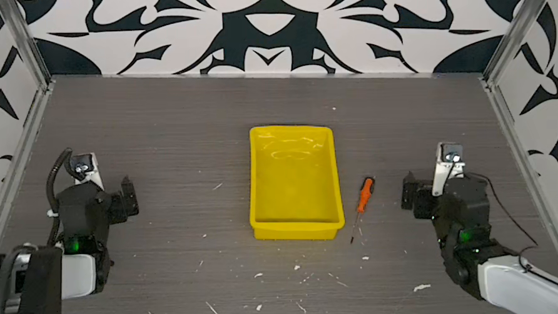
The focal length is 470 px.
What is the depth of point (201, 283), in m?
0.896
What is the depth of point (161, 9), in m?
1.129
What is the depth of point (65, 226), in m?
0.723
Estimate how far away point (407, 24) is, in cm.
115.4
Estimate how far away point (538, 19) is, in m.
1.107
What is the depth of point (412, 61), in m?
1.256
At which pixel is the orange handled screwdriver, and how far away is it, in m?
(366, 188), 1.001 m
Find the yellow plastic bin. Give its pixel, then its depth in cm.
(294, 180), 104.5 cm
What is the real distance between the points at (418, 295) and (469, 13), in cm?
67.4
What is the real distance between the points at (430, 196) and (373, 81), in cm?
48.0
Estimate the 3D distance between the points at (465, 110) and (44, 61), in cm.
109.2
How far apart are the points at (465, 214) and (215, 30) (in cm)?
72.7
